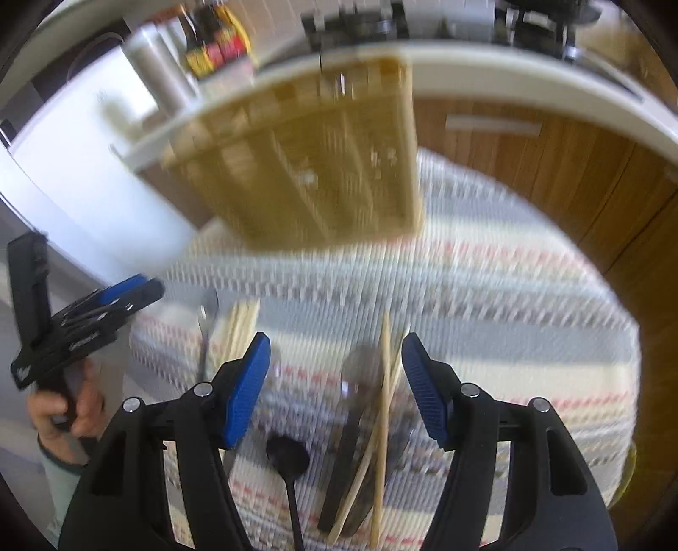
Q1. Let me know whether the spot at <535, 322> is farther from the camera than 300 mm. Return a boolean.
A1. false

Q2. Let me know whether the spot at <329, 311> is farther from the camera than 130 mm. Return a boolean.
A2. true

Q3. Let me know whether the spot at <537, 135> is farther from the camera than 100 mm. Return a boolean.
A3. true

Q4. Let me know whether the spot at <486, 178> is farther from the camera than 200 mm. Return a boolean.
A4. true

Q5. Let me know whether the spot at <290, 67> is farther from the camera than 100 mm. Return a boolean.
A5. true

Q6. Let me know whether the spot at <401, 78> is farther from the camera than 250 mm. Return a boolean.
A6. false

